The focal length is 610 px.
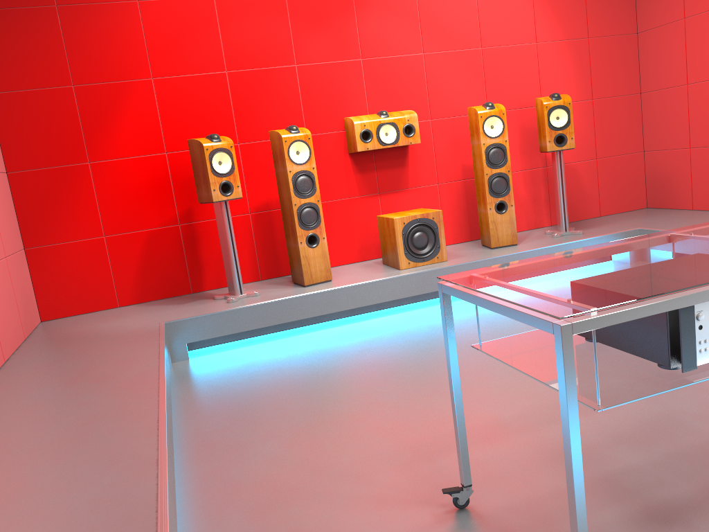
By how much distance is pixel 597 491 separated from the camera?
1.78m

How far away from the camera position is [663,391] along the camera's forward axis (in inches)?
50.0

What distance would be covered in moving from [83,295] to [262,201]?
139 cm

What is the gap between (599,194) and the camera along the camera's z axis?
5326mm

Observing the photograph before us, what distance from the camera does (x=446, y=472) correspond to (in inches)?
78.7

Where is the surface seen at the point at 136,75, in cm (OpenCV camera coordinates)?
(-146, -127, 411)

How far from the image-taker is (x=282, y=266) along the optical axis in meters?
4.57

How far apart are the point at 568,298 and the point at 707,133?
4.30 meters

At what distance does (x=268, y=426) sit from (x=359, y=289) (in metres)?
1.52

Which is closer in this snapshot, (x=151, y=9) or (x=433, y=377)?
(x=433, y=377)

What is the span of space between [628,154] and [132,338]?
171 inches

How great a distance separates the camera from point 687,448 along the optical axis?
1.94m

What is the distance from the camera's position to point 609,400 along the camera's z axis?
126 centimetres

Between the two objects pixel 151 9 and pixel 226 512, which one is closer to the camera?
pixel 226 512

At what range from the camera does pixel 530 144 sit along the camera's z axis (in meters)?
5.06

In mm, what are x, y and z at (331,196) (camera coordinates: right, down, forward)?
(-169, -523, 4615)

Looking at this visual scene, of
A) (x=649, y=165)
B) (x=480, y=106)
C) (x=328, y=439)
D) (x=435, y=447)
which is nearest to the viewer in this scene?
(x=435, y=447)

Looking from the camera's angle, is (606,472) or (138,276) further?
(138,276)

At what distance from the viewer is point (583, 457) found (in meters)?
1.97

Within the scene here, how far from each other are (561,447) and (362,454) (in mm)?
683

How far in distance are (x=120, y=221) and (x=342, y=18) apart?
215 centimetres

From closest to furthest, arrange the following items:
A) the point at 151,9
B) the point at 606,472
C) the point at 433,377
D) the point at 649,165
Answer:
1. the point at 606,472
2. the point at 433,377
3. the point at 151,9
4. the point at 649,165

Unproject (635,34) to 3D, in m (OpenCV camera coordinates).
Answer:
(2.39, -1.97, 5.23)
